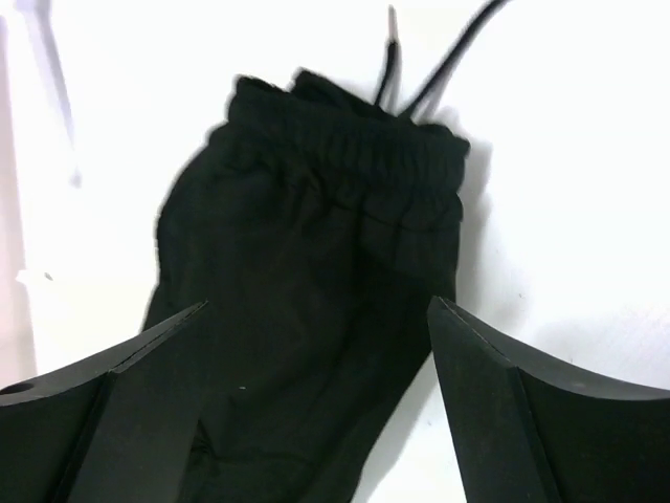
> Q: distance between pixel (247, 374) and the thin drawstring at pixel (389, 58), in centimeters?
20.5 centimeters
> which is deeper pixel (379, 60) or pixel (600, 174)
pixel (379, 60)
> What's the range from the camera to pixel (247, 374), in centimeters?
26.0 centimeters
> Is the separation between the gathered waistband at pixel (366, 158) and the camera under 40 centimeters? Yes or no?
yes
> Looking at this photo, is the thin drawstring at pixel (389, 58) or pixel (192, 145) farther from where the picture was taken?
pixel (192, 145)
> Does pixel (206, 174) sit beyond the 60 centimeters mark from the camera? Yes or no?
no
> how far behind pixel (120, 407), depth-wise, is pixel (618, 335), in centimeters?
12.0 centimeters
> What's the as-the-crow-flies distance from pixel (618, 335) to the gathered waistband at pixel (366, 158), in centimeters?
15.3 centimeters
